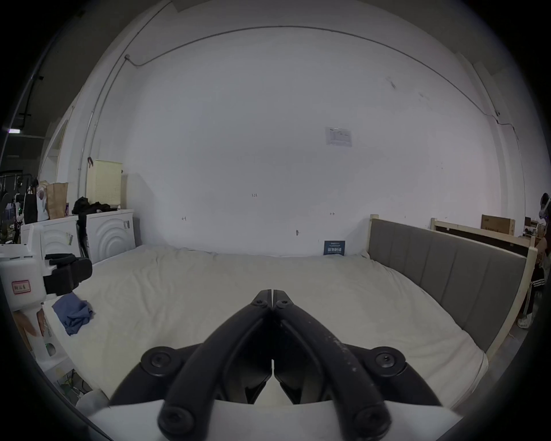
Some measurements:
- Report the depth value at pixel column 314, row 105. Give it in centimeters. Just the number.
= 113.4
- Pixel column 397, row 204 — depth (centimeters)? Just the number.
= 118.3
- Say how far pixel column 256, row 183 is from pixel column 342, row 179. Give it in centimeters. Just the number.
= 67.5
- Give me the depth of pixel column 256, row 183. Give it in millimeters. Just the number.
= 1236
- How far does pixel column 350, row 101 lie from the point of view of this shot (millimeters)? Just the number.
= 1105
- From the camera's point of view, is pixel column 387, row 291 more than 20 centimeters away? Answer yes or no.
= Yes
